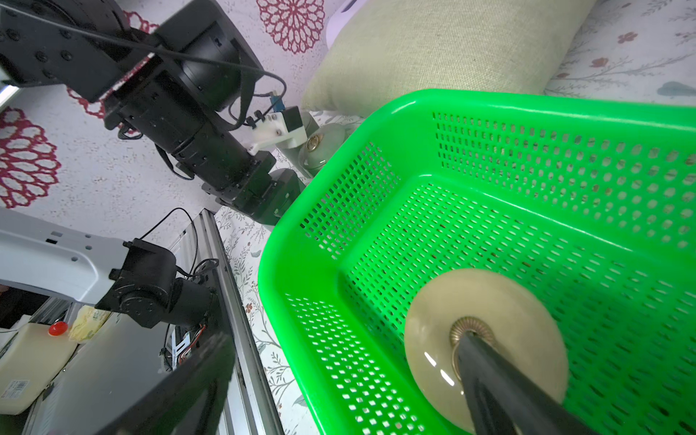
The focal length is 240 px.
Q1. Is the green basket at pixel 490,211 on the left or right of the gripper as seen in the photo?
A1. Right.

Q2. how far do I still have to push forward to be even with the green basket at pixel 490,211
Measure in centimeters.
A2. 17.1 centimetres.

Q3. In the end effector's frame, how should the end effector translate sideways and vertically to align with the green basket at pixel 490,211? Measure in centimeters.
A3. 15.3 centimetres to the right, 2.6 centimetres down.

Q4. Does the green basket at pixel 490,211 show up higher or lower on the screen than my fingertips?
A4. Higher.

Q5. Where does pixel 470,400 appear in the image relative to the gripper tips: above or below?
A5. Below.

